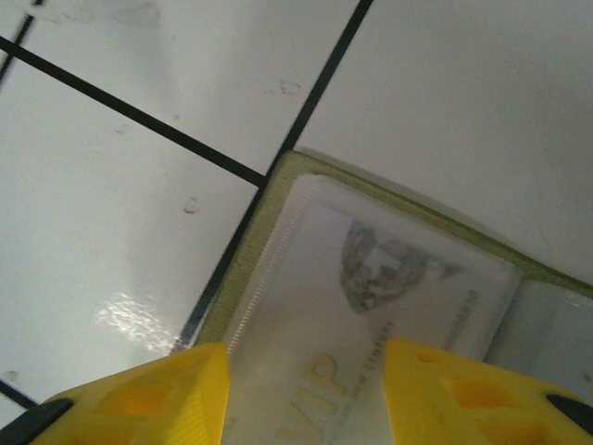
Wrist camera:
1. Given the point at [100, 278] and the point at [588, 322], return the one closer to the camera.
The point at [588, 322].
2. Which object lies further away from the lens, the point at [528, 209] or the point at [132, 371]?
The point at [528, 209].
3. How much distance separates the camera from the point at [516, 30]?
10.8 cm.
